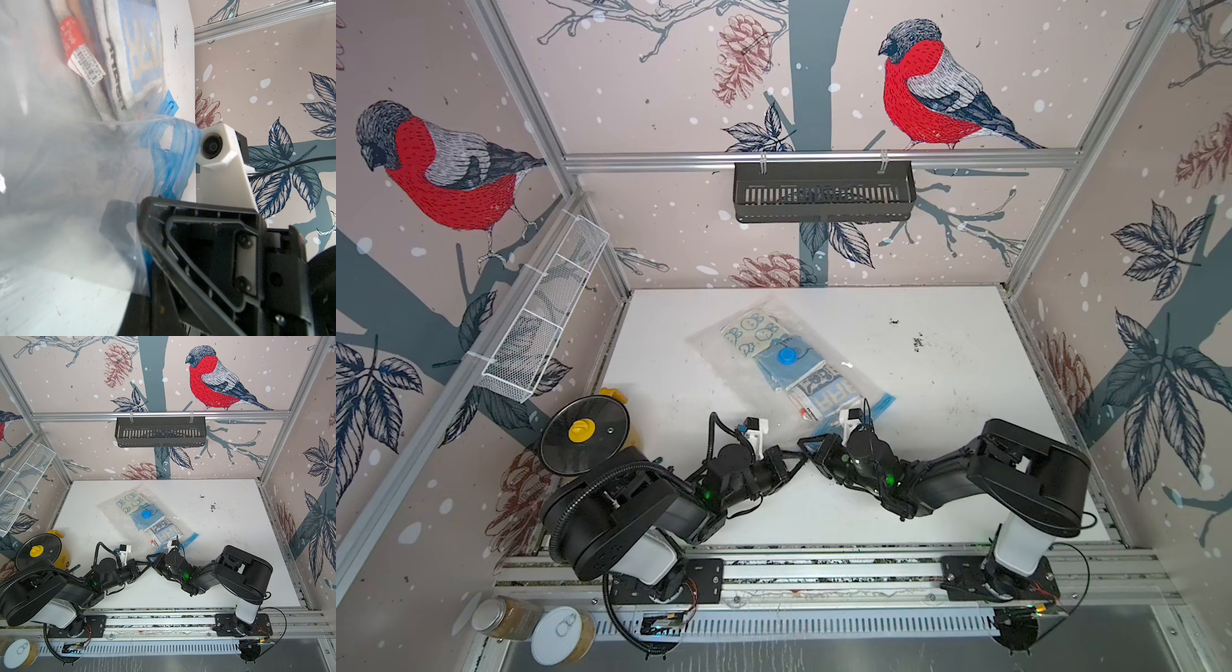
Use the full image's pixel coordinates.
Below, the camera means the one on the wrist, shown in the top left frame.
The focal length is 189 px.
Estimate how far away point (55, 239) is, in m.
0.113
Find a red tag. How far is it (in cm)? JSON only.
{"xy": [73, 38], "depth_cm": 11.0}
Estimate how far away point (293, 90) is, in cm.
60.7
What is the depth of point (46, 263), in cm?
10.8
